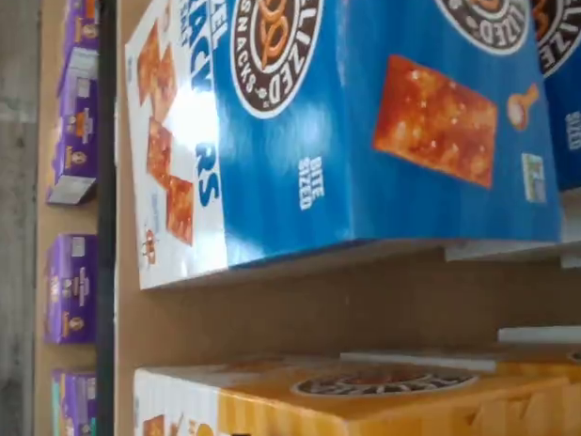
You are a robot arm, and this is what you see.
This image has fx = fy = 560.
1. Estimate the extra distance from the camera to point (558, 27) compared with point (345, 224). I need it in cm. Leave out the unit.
8.6
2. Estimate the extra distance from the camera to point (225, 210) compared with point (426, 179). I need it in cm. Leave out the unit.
6.3
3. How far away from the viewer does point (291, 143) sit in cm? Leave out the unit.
15.6
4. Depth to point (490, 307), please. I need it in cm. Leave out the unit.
42.4
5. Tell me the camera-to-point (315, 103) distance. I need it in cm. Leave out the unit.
14.5
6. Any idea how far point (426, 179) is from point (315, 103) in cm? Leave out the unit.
3.5
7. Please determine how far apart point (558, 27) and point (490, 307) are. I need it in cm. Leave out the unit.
25.5
